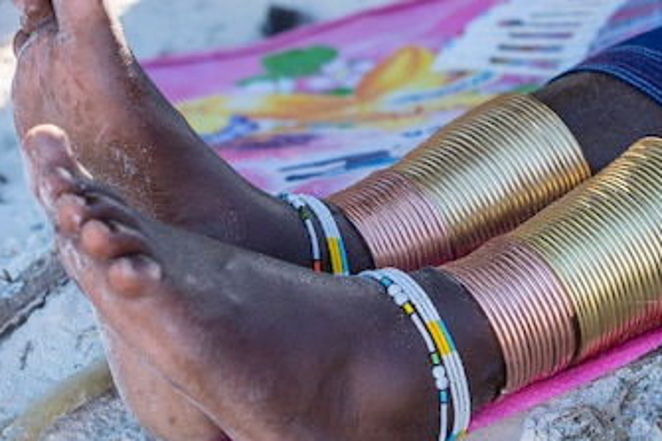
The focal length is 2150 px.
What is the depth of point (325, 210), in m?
1.059
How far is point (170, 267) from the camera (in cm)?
88.3
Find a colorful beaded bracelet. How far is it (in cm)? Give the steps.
Position in the image: (437, 358)
Endpoints: (398, 269), (461, 436)
Size in the image = √((461 − 398)² + (436 − 269)²) = 178 px
Physical size ≈ 8.0 cm
Depth = focal length × physical size ÷ size in the image = 2150 × 8.0 ÷ 178 = 96.6 cm
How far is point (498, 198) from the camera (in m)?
1.084
